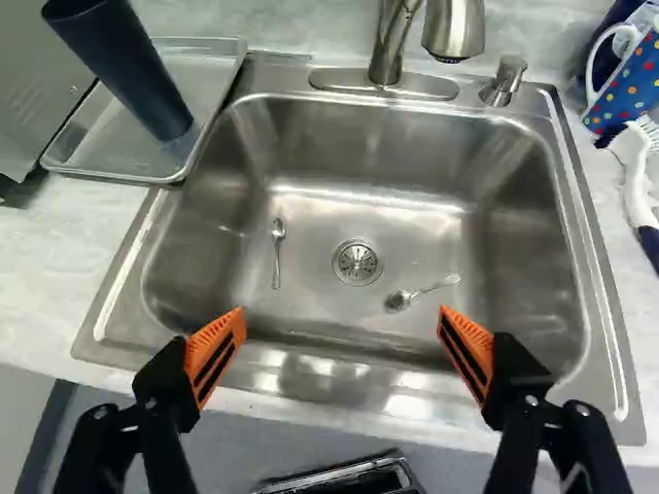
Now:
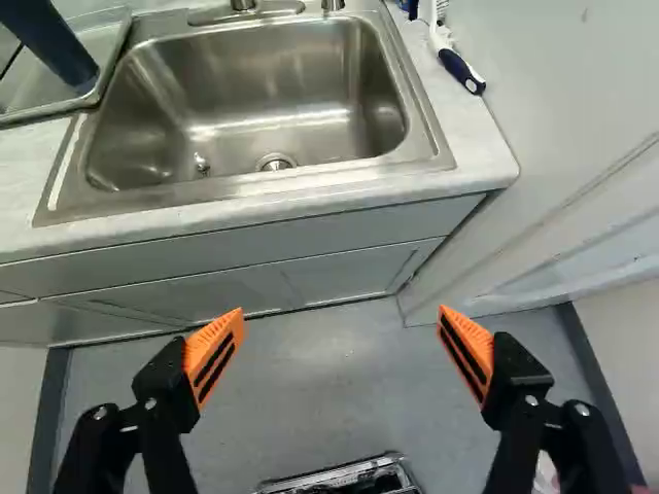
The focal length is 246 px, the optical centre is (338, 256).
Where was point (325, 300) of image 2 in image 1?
hidden
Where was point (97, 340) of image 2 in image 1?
hidden
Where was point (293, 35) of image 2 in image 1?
[429, 122]
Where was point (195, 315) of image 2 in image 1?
hidden
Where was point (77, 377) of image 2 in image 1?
hidden
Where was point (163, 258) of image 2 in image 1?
hidden
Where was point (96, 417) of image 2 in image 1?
on the gripper
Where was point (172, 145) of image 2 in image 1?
[252, 216]
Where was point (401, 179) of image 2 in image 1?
hidden
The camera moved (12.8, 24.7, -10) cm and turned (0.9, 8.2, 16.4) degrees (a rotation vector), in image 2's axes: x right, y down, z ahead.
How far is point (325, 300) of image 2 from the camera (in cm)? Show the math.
Match in image 1: hidden, so can't triangulate
Depth by eye ≈ 105.6 cm
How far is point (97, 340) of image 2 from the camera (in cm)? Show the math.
Match in image 1: hidden, so can't triangulate
Depth by eye ≈ 103.0 cm
